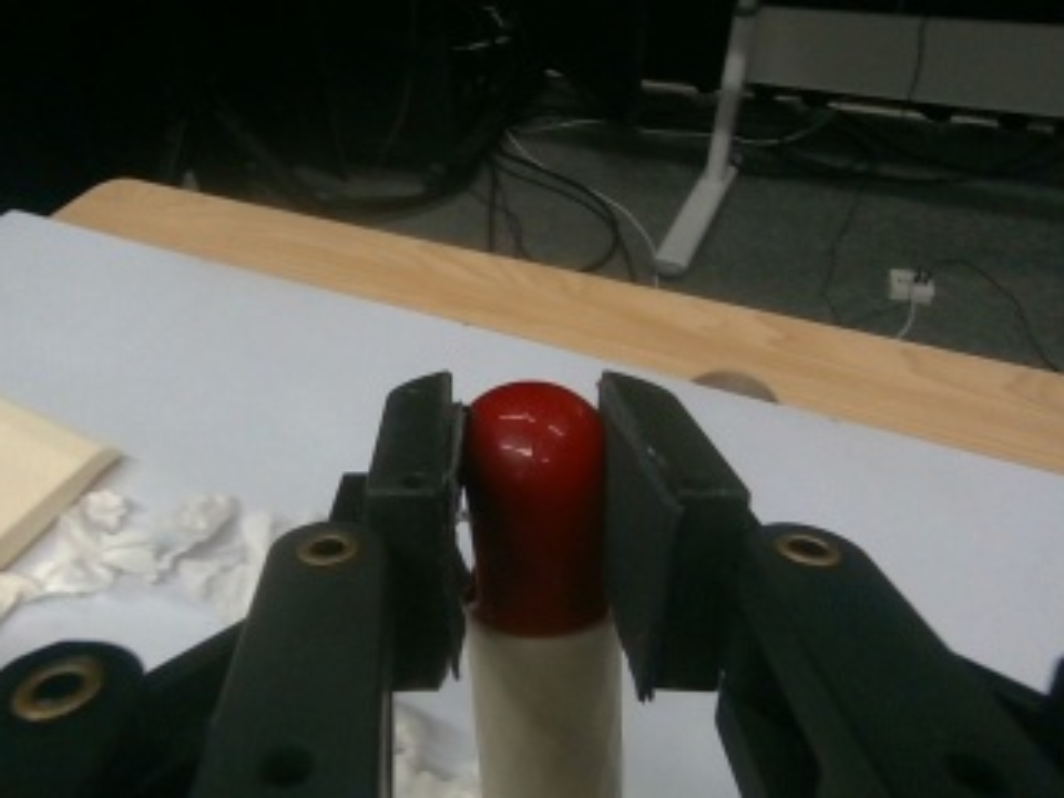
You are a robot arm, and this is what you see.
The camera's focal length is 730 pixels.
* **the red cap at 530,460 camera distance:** 9 centimeters.
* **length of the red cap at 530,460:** 3 centimeters.
